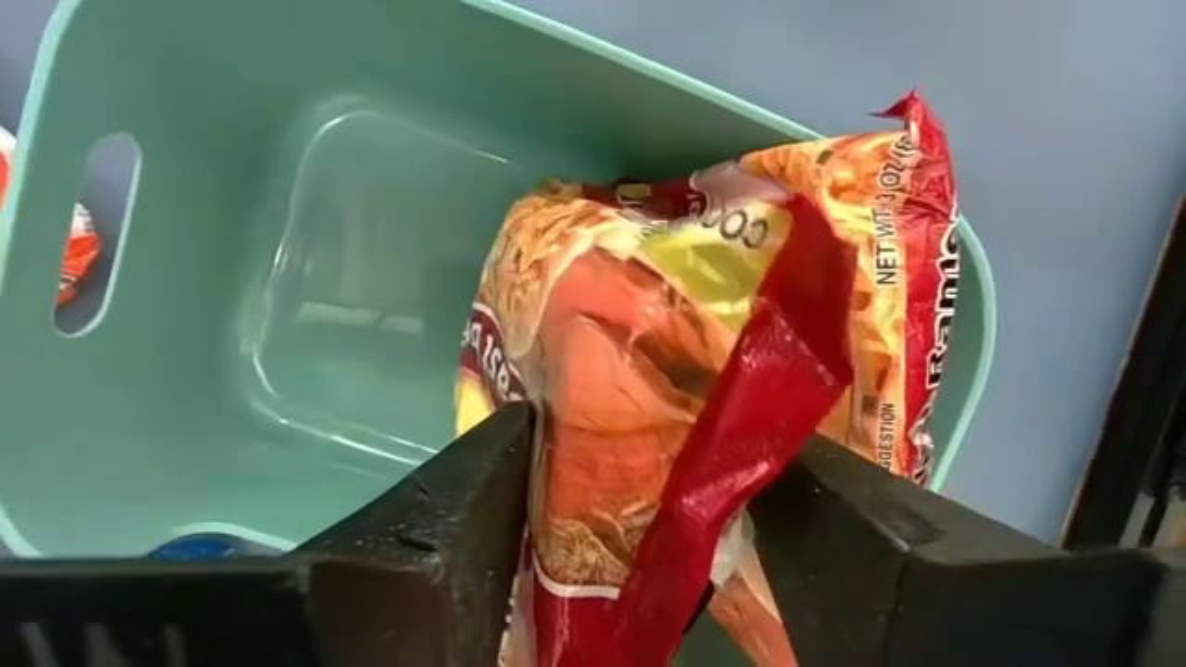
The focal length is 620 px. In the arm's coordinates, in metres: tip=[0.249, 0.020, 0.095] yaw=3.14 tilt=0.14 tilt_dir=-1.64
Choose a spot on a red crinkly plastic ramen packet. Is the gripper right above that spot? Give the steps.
Red crinkly plastic ramen packet: pixel (710, 317)
Where the gripper would land: (641, 433)
Offset right in the image ≈ 0.007 m
Offset up in the image ≈ 0.025 m
Image right, in the arm's axes = (cos(yaw), sin(yaw)) = (cos(3.14), sin(3.14)) = (-1.000, 0.002)
Image up, in the arm's axes = (-sin(yaw), cos(yaw)) = (-0.002, -1.000)
Move = offset right × image right + offset up × image up = 0.007 × (-1.000, 0.002) + 0.025 × (-0.002, -1.000) = (-0.007, -0.025) m
Target = tip + move = (0.249, 0.020) + (-0.007, -0.025) = (0.242, -0.005) m
Distance to move = √((-0.007)² + (-0.025)²) = 0.026 m
Lined up (within 0.02 m)? 0.026 ≥ 0.02, so no
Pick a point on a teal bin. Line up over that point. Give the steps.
Teal bin: pixel (347, 123)
Where the gripper would land: (641, 433)
Offset right in the image ≈ -0.088 m
Offset up in the image ≈ 0.064 m
Image right, in the arm's axes = (cos(yaw), sin(yaw)) = (cos(3.14), sin(3.14)) = (-1.000, 0.002)
Image up, in the arm's axes = (-sin(yaw), cos(yaw)) = (-0.002, -1.000)
Move = offset right × image right + offset up × image up = -0.088 × (-1.000, 0.002) + 0.064 × (-0.002, -1.000) = (0.088, -0.064) m
Target = tip + move = (0.249, 0.020) + (0.088, -0.064) = (0.337, -0.044) m
Distance to move = √(0.088² + (-0.064)²) = 0.109 m
Lined up to begin with (within 0.02 m)? 0.109 ≥ 0.02, so no
